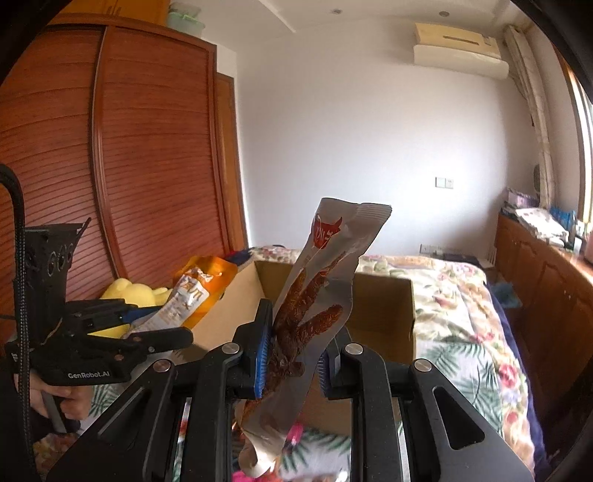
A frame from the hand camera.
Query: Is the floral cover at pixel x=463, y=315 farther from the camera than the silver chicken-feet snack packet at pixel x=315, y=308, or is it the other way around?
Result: The floral cover is deeper.
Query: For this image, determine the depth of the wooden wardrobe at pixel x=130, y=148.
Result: That's 70.1 centimetres.
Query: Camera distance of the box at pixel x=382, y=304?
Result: That's 36.8 centimetres.
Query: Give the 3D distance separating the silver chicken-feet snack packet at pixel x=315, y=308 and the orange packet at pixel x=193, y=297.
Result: Roughly 13.2 centimetres in a straight line.
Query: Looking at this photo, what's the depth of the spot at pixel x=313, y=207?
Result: Its depth is about 209.5 centimetres.
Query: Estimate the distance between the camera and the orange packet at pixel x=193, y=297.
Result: That's 18.0 centimetres.
